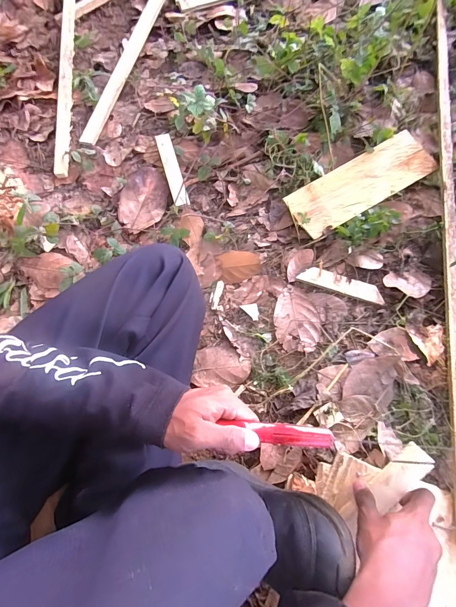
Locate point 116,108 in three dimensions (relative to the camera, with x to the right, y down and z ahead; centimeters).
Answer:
(-27.5, -48.2, 77.7)

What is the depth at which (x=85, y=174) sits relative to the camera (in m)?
0.697

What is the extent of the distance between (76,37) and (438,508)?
1.295 meters

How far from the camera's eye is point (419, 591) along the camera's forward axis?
27.4 cm

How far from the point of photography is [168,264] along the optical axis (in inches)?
17.18

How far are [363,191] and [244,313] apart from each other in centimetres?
35.0

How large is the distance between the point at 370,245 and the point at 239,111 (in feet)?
1.309

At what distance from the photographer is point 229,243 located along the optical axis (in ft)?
2.114

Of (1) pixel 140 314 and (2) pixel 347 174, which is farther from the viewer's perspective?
(2) pixel 347 174

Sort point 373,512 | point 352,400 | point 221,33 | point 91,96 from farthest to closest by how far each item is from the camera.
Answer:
point 221,33 → point 91,96 → point 352,400 → point 373,512

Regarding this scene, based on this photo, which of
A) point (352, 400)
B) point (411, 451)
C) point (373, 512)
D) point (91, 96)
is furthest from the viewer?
point (91, 96)

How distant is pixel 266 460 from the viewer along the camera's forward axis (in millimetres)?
493

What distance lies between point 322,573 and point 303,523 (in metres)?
0.042

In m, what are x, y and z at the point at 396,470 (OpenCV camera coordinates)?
(0.209, 0.208, 0.392)

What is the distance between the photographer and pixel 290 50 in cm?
70.2

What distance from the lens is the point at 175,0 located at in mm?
878

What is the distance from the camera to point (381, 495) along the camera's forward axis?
0.382 metres

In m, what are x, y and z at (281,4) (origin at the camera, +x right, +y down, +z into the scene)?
(0.147, -0.832, 0.875)

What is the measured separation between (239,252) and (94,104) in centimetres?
53.8

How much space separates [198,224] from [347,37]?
0.533 meters

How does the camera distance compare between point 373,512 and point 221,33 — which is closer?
point 373,512

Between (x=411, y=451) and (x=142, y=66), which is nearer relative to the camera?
(x=411, y=451)

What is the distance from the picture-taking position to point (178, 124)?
729 millimetres
